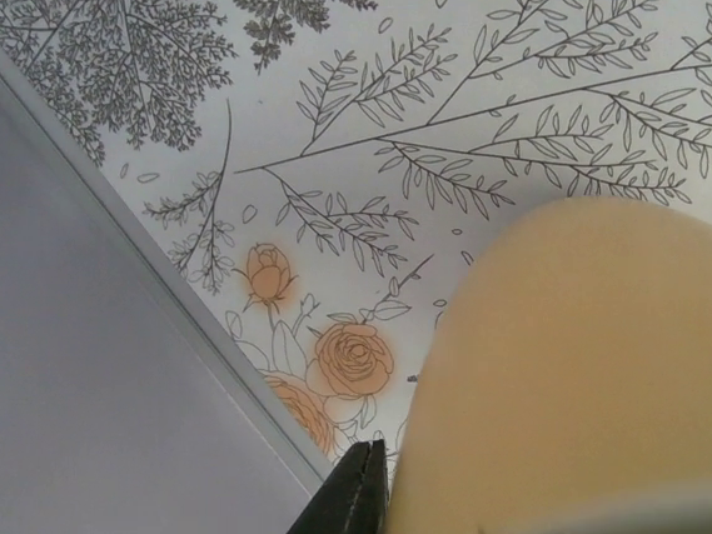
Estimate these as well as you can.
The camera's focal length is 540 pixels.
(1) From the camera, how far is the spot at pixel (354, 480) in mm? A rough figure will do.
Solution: 76
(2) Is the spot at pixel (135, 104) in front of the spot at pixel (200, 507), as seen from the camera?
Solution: Yes
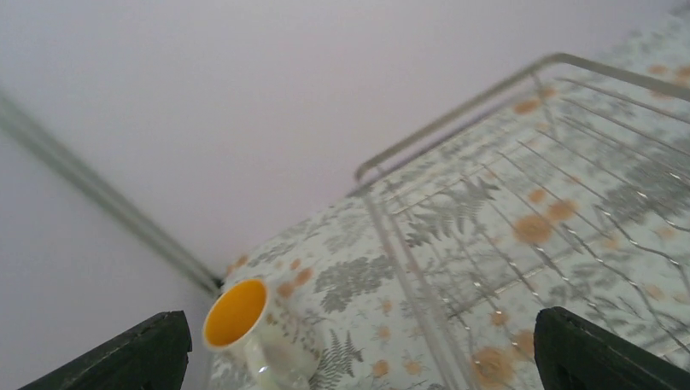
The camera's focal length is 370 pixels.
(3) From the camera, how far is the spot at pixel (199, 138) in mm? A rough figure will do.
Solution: 572
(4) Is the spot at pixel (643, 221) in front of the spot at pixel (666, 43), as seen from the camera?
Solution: Yes
